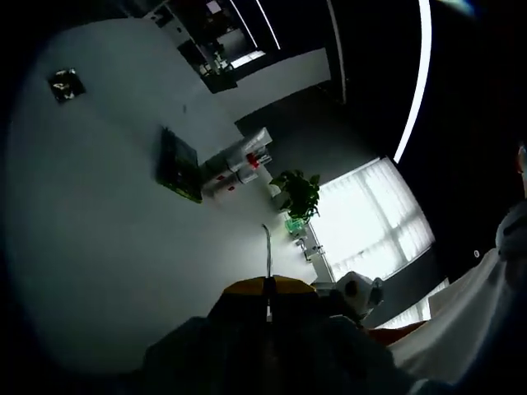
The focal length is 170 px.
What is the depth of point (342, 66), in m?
2.121
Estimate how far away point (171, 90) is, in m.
0.397
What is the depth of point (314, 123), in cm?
306.9
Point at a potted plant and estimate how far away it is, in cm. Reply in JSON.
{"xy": [297, 197], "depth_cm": 115.3}
